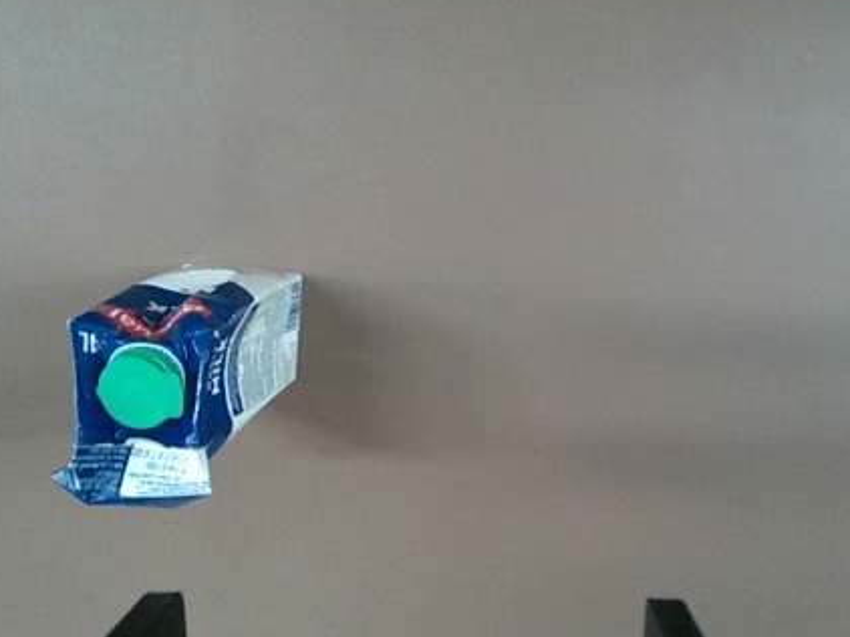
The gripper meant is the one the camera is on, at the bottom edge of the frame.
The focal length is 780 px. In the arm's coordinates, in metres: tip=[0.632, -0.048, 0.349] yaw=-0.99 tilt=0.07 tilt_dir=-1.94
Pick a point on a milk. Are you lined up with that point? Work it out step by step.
Milk: at (180, 386)
Spot straight below the gripper: (430, 334)
Gap right in the image ≈ -0.097 m
Gap up in the image ≈ 0.017 m (as if seen from straight overhead; perspective puts the point's pixel below the landing spot)
Image right, in the arm's axes = (cos(yaw), sin(yaw)) = (cos(-0.99), sin(-0.99)) = (0.549, -0.836)
Image up, in the arm's axes = (-sin(yaw), cos(yaw)) = (0.836, 0.549)
Move = gap right × image right + gap up × image up = -0.097 × (0.549, -0.836) + 0.017 × (0.836, 0.549) = (-0.039, 0.090) m
Target = tip + move = (0.632, -0.048) + (-0.039, 0.090) = (0.593, 0.042) m
Distance to move = √((-0.039)² + 0.090²) = 0.098 m
Lined up (within 0.02 m)? 0.098 ≥ 0.02, so no
